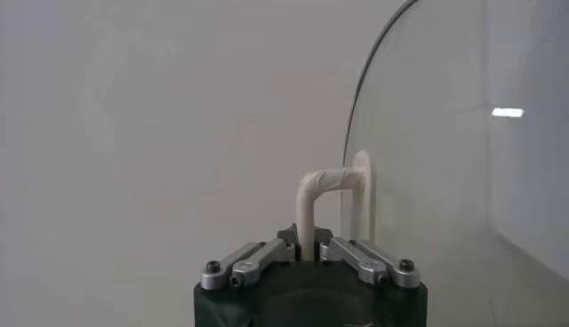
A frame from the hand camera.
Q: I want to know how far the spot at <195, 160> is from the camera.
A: 54.2 cm.
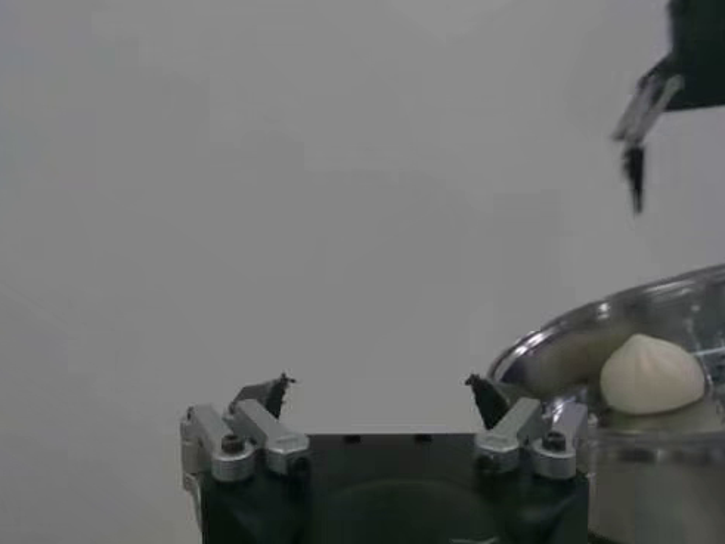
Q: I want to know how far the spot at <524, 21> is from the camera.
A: 57.6 cm.
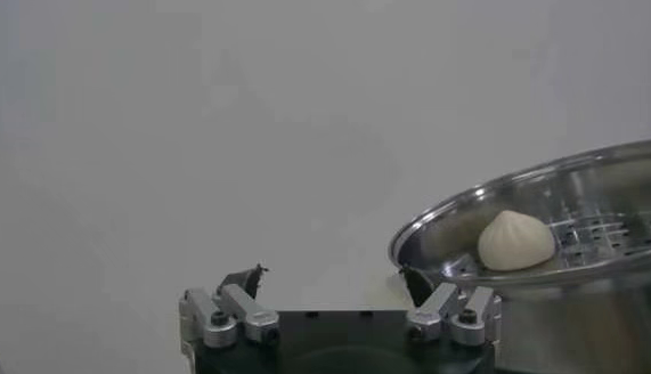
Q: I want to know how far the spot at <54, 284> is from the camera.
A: 57.2 cm.
